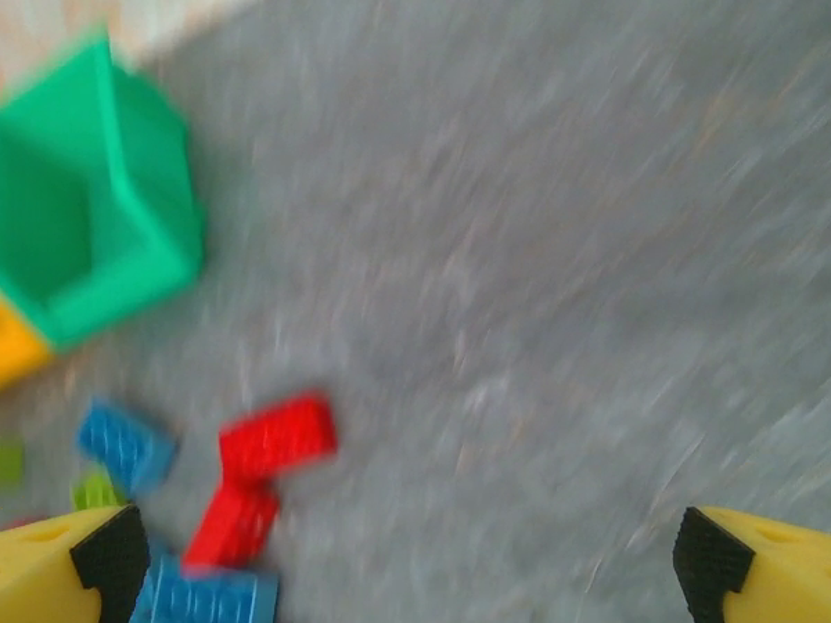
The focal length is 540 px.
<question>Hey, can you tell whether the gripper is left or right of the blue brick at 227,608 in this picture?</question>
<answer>right</answer>
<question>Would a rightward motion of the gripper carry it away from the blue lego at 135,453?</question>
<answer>yes</answer>
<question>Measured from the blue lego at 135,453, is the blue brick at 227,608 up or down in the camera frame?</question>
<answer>down</answer>
